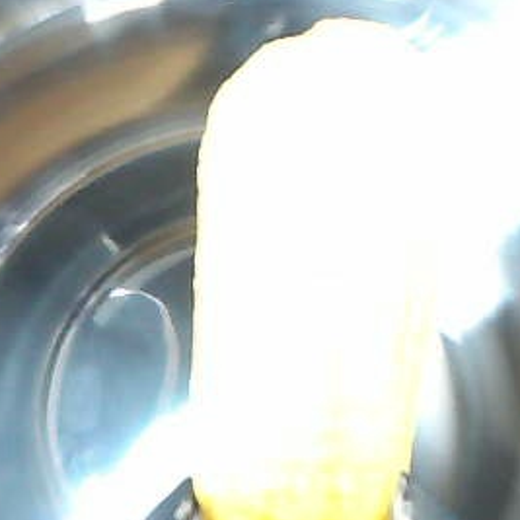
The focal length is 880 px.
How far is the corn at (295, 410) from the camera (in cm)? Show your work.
True span: about 3.0 cm
Edge pixels: (200, 407), (415, 415)
Span in pixels = sqrt((415 - 200)^2 + (415 - 407)^2) = 215 px
Depth = focal length * true span / span in pixels = 880 * 3.0 / 215 = 12.3 cm
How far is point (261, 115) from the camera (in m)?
0.115
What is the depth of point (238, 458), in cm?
11.9
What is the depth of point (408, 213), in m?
0.116
